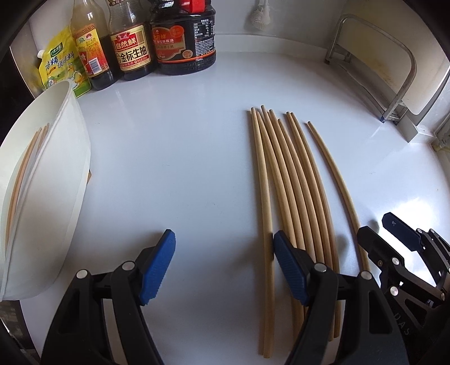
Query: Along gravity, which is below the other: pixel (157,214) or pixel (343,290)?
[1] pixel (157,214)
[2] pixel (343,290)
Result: 1
